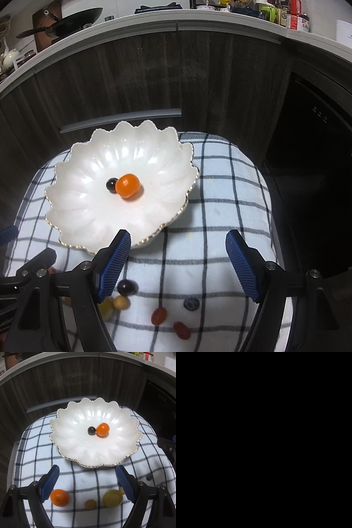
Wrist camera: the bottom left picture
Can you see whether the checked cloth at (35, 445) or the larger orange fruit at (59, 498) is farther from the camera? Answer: the checked cloth
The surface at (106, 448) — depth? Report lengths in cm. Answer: 25.9 centimeters
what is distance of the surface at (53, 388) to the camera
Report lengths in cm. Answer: 47.6 centimeters
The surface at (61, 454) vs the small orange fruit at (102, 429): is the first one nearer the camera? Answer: yes
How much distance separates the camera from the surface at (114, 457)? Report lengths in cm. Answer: 23.2 centimeters
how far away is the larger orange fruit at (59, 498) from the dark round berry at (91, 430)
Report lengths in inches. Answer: 8.4 inches
